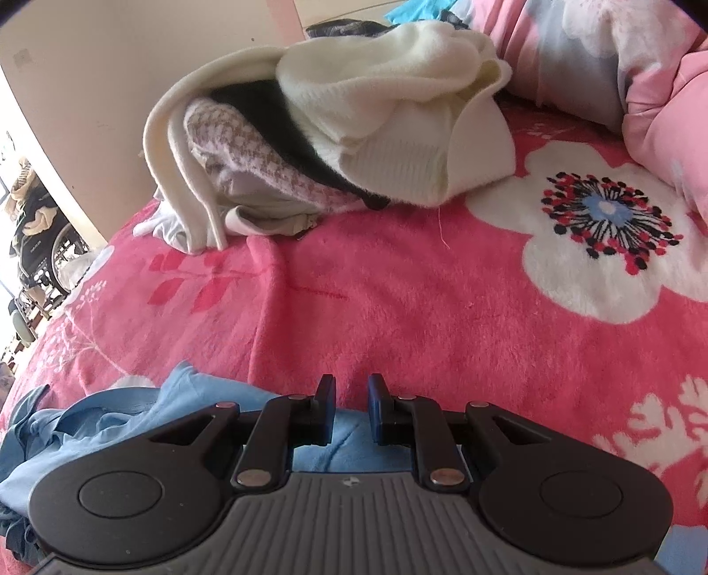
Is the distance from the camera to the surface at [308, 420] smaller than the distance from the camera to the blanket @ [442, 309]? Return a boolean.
true
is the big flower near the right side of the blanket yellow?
no, it's white
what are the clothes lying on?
a bed with a floral blanket
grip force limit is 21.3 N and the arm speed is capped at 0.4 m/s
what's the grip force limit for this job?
the grip force limit is 21.3 N.
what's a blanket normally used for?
it's used to keep someone warm, usually in bed.
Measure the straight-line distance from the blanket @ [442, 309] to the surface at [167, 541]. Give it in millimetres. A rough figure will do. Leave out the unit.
175
